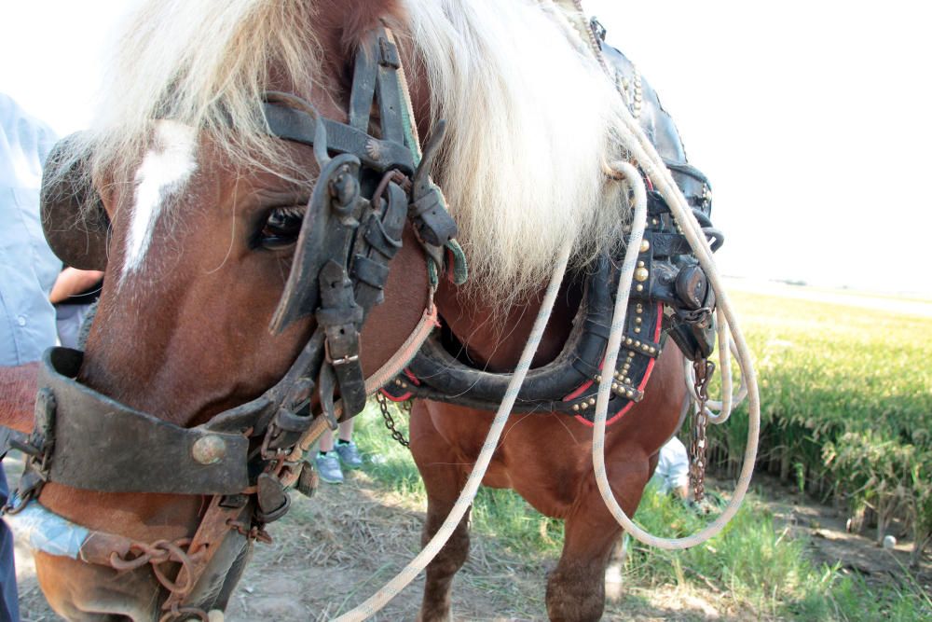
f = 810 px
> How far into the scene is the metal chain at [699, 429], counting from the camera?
The depth is 1.40 meters.
